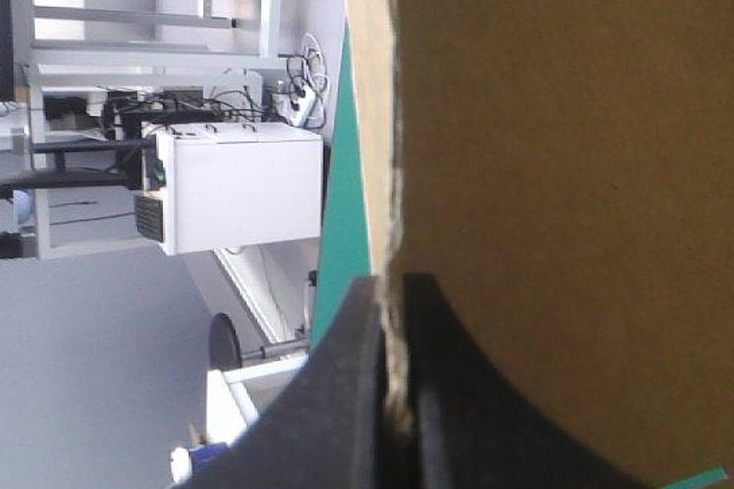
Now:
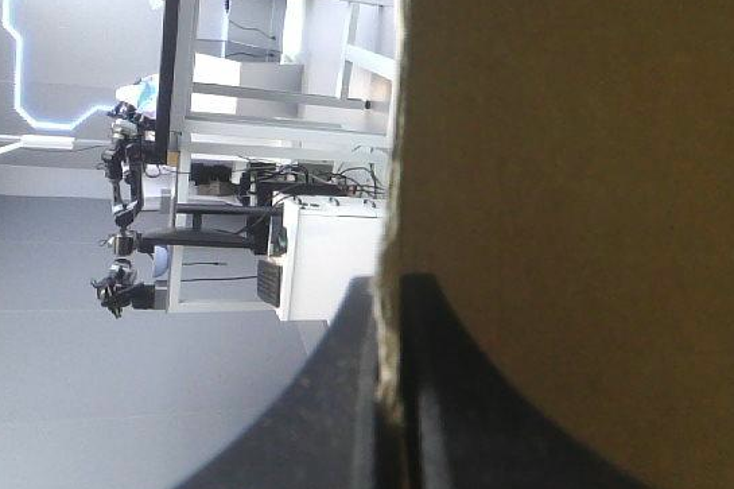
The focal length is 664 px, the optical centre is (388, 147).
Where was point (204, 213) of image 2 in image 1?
[66, 151]
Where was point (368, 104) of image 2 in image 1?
[234, 22]
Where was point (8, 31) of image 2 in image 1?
out of view
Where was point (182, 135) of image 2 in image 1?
[29, 67]
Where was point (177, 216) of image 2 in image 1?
[35, 156]
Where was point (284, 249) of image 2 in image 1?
[163, 183]
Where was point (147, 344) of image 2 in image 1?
[19, 293]
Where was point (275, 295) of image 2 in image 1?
[158, 230]
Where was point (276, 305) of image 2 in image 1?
[160, 240]
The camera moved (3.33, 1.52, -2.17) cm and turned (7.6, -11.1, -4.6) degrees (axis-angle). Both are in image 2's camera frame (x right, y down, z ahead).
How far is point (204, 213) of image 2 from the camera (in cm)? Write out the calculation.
Same point in image 1: (66, 151)
Lens distortion: small
With the camera's turn undone = (66, 151) rotated by (-7.6, 11.1, 4.6) degrees = (209, 217)
Disparity in x = 209 - 204 = 5 px, too small to triangulate
Estimated depth ≈ 275.4 cm
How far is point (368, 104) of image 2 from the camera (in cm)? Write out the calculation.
Same point in image 1: (234, 22)
Lens distortion: small
With the camera's turn undone = (234, 22) rotated by (-7.6, 11.1, 4.6) degrees = (373, 107)
Disparity in x = 373 - 368 = 5 px, too small to triangulate
Estimated depth ≈ 359.8 cm
